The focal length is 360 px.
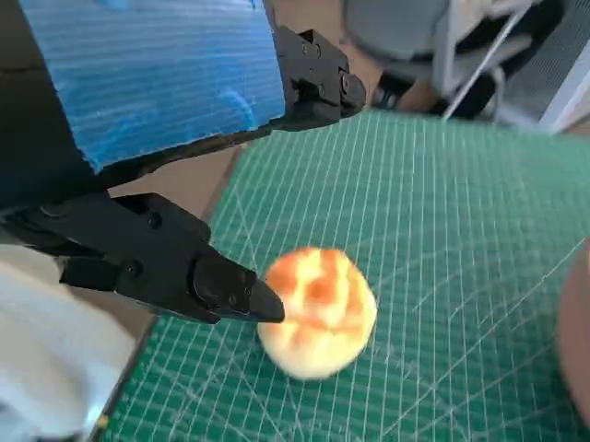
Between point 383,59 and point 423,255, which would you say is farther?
point 383,59

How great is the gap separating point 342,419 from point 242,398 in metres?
0.058

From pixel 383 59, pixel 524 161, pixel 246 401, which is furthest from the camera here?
pixel 383 59

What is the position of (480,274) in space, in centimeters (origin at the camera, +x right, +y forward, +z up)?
(13.6, 26.1, -3.7)

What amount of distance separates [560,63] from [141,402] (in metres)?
1.317

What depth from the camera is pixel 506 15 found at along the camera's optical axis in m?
0.814

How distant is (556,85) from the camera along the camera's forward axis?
1073 millimetres

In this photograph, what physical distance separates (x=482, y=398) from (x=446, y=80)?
83.6 centimetres

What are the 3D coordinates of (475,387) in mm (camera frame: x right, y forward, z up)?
(108, 213, -97)

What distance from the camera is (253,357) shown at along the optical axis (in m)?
0.224

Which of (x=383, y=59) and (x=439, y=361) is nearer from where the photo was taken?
(x=439, y=361)

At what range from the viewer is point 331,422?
202 millimetres

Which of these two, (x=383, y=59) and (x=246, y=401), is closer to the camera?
(x=246, y=401)

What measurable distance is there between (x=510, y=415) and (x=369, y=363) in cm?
8.2

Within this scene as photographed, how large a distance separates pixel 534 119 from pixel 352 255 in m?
1.213

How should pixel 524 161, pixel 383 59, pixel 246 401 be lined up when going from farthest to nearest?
pixel 383 59 → pixel 524 161 → pixel 246 401

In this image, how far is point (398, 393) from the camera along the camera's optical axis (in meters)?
0.211

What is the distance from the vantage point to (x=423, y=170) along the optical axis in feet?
1.079

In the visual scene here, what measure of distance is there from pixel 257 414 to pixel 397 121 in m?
0.306

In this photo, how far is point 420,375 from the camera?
0.217m

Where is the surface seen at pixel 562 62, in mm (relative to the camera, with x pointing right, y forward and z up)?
(772, 1028, 464)

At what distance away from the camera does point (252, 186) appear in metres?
0.321

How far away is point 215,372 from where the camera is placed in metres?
0.219
